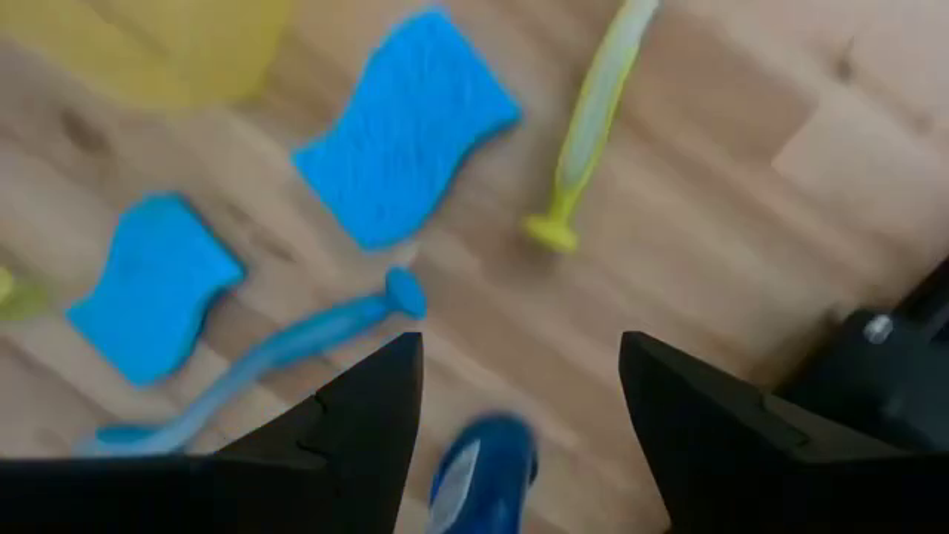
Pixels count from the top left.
**What's the distance between the gripper's fingertips and the blue brush located at column 267, row 364?**
8.7 inches

**Are you pointing at the blue-liquid bottle located at column 482, row 473 closely enough that the miss is under 2 inches?**
Nope

**Along the approach axis only, how far from the fingertips to the yellow-green brush located at column 595, row 120?**
5.5 inches

**Work out how far left or right the yellow-green brush located at column 595, row 120 is from the claw.**
Right: 1.6 inches

**find the forward offset of the blue-liquid bottle located at column 482, row 473 from the fingertips along the gripper's axis**
3.3 inches

**What is the full left/right, up/down, forward/back move of the jaws toward the blue sponge located at column 408, row 126?**
Left: 1.8 inches / up: 1.4 inches / forward: 5.6 inches

**Quick one: in the hand's frame, is the yellow-green brush located at column 595, row 120 up or down from the tool line, and how far?**
Up: 1.6 inches

